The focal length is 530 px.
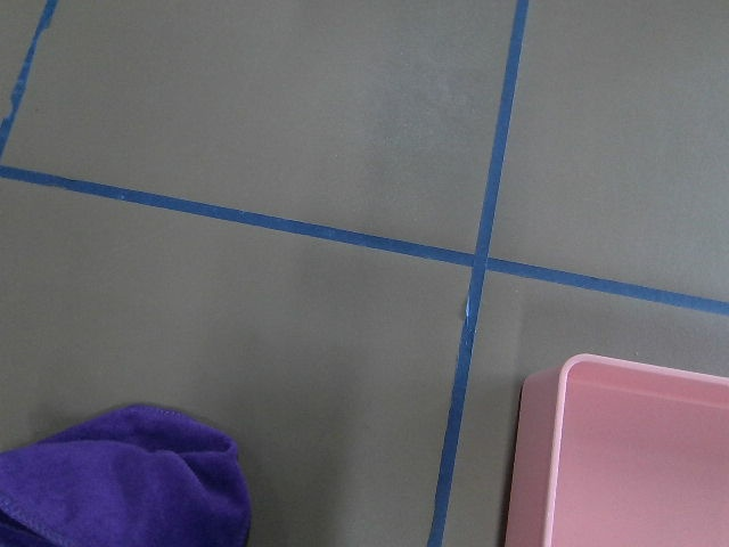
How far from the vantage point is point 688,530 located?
36.7cm

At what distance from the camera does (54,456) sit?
344mm

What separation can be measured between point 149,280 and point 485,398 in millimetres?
272

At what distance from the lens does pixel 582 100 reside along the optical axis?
0.436 metres

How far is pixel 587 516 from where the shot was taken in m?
0.369

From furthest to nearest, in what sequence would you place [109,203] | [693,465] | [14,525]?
1. [109,203]
2. [693,465]
3. [14,525]

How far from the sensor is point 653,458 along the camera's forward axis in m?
0.377

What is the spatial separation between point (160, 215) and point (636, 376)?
0.360 meters

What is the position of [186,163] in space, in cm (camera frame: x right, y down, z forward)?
(-14.6, -8.8, 42.7)

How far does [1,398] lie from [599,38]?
1.833ft

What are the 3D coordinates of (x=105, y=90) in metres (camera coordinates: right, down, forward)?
(-0.218, -0.152, 0.440)

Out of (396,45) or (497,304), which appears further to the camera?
(396,45)

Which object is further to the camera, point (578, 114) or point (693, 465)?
point (578, 114)

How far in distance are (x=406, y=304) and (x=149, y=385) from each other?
0.664ft

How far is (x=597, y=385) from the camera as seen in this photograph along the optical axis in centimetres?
38.7

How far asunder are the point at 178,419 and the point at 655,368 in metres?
0.315

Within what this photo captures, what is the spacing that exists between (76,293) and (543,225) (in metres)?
0.368

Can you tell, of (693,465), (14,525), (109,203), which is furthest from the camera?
(109,203)

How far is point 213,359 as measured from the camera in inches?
15.67

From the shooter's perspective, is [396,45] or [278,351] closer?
[278,351]

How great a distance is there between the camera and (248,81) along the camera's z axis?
441mm

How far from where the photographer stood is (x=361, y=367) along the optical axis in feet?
1.297

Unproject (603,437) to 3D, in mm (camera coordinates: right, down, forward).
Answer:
(172, 120, 381)
